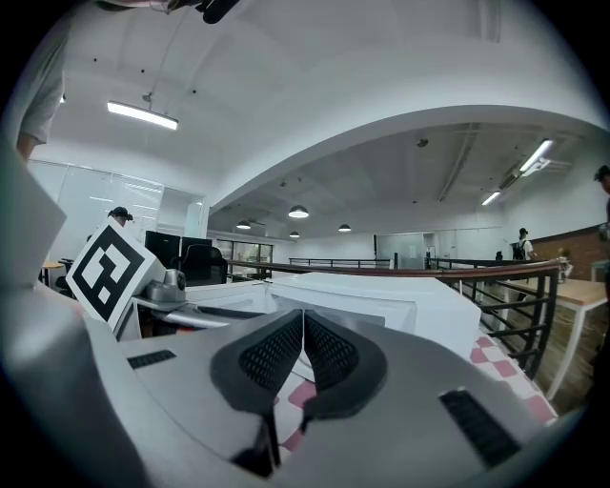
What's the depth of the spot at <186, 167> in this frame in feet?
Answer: 8.0ft
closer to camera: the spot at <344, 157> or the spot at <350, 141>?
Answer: The spot at <350, 141>
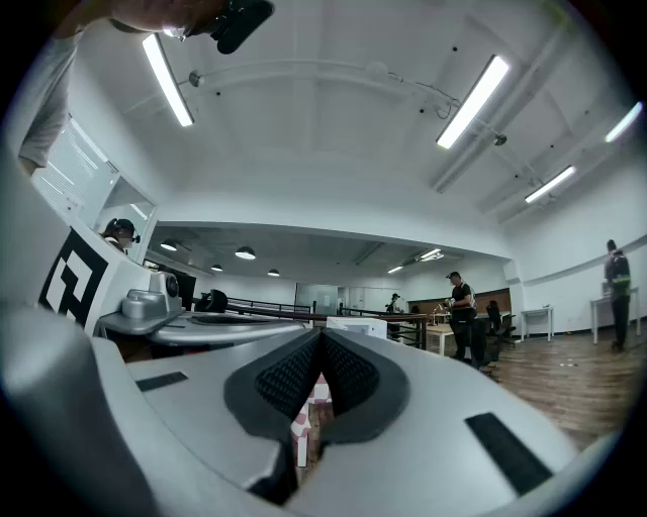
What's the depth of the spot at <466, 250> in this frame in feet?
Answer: 7.8ft
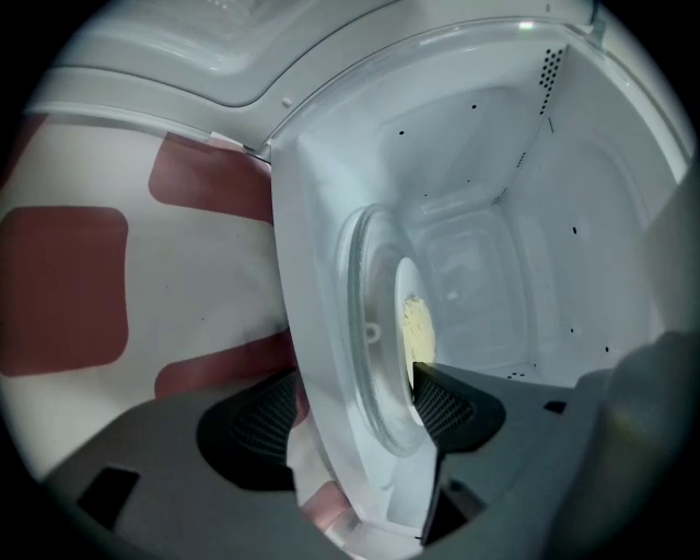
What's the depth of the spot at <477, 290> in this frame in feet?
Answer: 0.8ft
